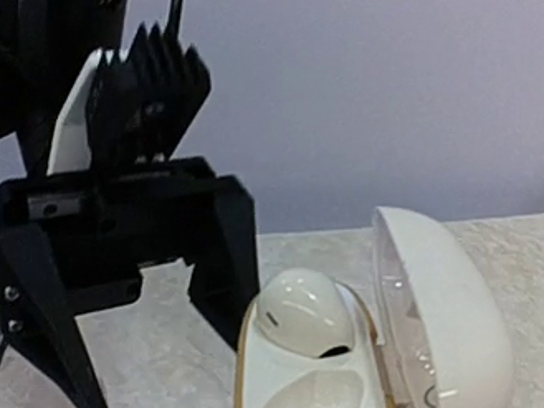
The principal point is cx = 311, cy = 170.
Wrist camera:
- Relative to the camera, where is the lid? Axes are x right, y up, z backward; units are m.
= 0.018, -0.024, -0.067
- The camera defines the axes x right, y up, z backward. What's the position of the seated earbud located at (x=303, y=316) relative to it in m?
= -0.001, -0.023, -0.085
